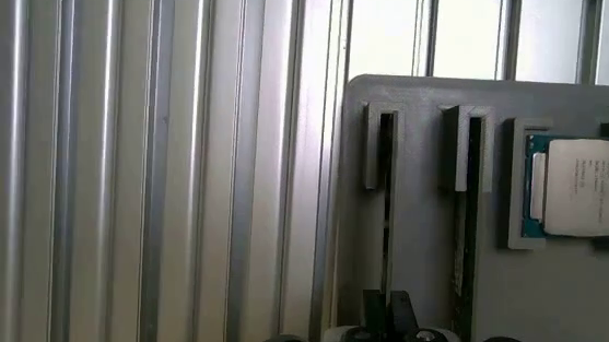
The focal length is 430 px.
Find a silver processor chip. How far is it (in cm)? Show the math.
Position in the image: (586, 192)
Edges: (585, 236), (589, 139)
Apparent size = √((589 − 585)² + (236 − 139)²) = 97 px
Actual size ≈ 4.2 cm
Depth = focal length × actual size ÷ apparent size = 430 × 4.2 ÷ 97 = 18.6 cm
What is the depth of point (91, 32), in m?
0.190
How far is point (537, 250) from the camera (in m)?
0.197
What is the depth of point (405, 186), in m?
0.193
